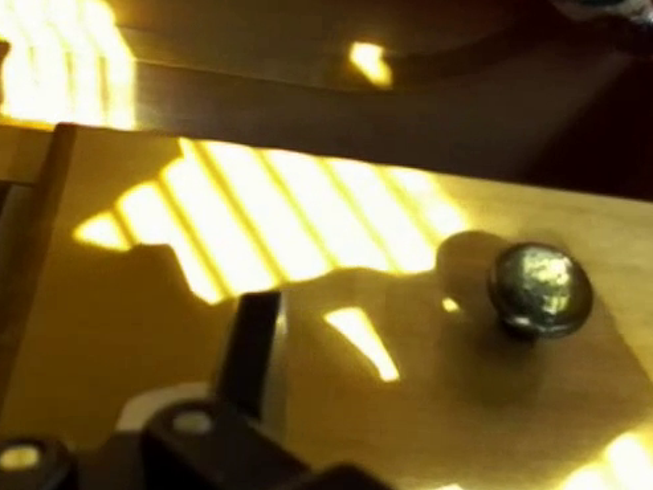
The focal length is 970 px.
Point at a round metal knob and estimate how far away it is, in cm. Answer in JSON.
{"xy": [538, 280], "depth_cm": 20.1}
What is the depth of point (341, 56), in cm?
42.5
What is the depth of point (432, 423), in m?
0.192
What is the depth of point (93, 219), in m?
0.209
